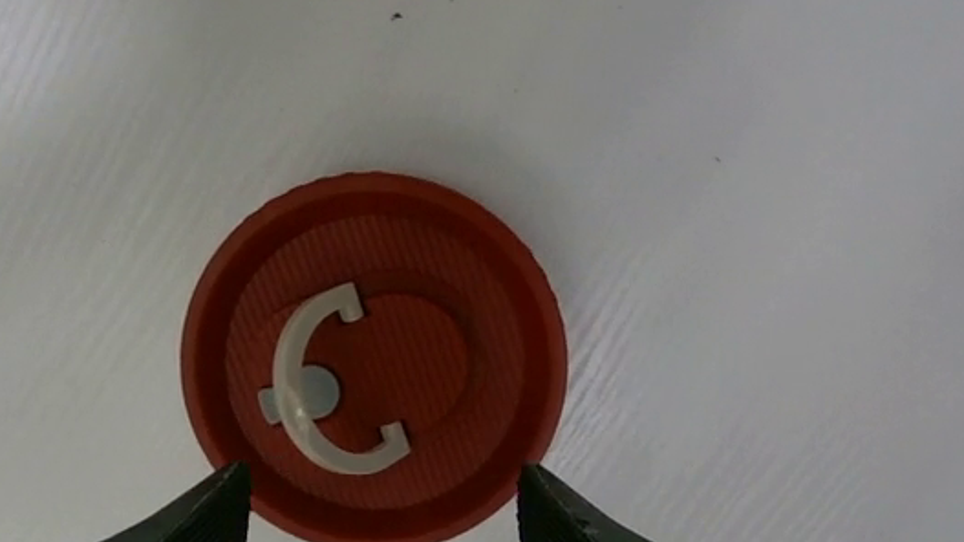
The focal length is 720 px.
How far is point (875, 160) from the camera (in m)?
0.212
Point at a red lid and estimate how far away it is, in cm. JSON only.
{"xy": [456, 352], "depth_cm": 21.1}
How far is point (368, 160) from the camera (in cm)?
21.6
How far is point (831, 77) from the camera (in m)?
0.207
